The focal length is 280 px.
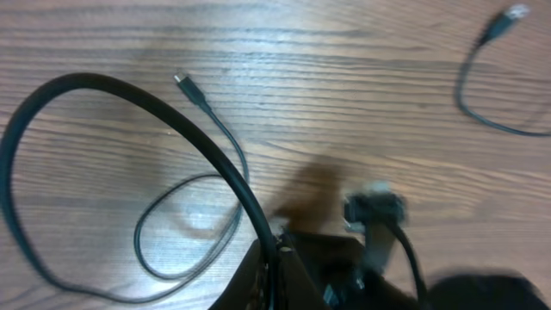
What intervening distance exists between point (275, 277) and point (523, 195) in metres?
0.472

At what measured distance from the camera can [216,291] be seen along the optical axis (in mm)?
311

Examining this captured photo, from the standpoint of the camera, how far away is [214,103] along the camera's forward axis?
0.253 m

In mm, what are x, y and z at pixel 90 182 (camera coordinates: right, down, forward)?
(-164, 24, 245)

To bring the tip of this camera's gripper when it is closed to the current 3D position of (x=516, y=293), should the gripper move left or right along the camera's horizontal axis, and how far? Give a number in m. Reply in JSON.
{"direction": "right", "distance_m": 0.109}

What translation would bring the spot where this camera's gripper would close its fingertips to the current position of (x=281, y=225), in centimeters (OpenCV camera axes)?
(0.6, 4.3, 21.1)

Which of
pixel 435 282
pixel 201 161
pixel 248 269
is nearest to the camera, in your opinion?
pixel 248 269

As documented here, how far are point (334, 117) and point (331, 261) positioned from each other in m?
0.140

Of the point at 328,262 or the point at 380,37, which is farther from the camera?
the point at 380,37

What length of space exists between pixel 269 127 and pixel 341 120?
7.6cm

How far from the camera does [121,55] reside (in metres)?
0.224

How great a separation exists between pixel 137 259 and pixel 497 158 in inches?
17.51

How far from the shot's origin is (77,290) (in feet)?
0.886

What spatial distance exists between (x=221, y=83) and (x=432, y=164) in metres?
0.263

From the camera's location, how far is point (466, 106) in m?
0.323

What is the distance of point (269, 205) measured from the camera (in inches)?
11.65

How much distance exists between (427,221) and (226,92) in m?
0.300

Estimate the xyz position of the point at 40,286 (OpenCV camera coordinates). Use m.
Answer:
(-0.222, 0.123, 0.260)

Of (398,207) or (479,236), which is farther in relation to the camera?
(479,236)

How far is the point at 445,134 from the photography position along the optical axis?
32.8cm

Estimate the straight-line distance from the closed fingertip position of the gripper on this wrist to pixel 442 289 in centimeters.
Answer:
9.4

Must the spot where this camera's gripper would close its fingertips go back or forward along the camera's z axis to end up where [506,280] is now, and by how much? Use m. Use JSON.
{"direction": "forward", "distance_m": 0.034}

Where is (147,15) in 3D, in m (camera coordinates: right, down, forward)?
(-0.102, -0.112, 0.220)

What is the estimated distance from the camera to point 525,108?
0.347 metres

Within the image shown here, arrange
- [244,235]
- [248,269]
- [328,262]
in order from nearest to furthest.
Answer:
[248,269] < [328,262] < [244,235]

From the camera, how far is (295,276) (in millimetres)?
68

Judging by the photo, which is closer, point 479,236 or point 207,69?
point 207,69
